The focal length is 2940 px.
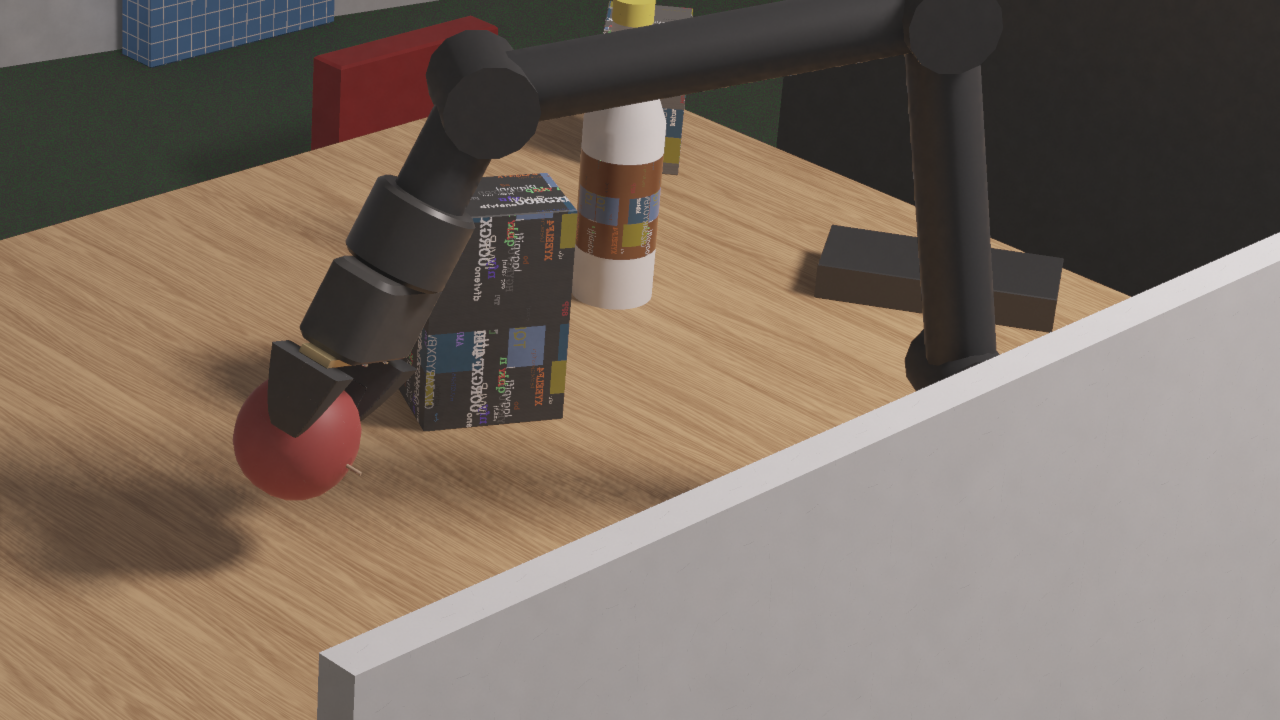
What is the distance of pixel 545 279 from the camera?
194.6 centimetres

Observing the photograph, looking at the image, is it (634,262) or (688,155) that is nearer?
(634,262)

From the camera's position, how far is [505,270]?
1933mm

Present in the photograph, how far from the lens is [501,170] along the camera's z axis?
238.4cm

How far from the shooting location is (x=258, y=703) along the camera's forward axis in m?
1.659

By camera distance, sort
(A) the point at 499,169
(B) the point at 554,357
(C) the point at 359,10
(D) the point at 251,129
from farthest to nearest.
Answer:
(C) the point at 359,10, (D) the point at 251,129, (A) the point at 499,169, (B) the point at 554,357

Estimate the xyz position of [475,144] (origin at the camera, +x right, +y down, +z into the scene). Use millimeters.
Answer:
(-96, -125, 1712)

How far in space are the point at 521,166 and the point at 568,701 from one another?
4.160ft

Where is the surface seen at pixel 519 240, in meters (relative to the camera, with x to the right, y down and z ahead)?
(-0.079, -0.078, 1.926)

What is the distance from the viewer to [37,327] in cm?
206.4

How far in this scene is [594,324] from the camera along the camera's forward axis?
84.14 inches

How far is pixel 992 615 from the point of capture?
1385 mm

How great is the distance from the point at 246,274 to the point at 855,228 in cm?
46.6

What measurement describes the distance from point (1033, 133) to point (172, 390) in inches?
37.60

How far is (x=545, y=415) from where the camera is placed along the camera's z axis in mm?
1993

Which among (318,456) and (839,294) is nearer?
(318,456)

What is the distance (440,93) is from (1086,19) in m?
0.999
